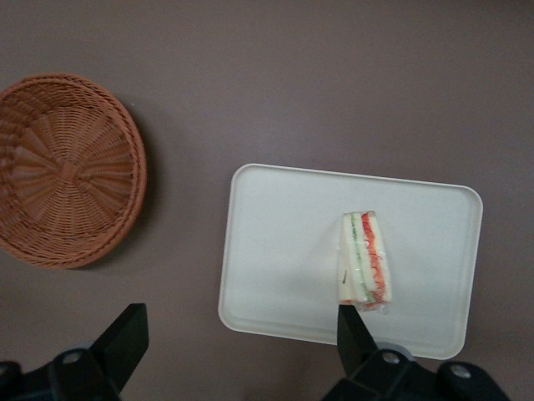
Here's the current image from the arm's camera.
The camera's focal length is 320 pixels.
1. Which side of the image, left or right, is nearer to the plastic-wrapped sandwich?
right
2. In a selfie-style mirrored version of this photo, is the plastic-wrapped sandwich on the right side?
no
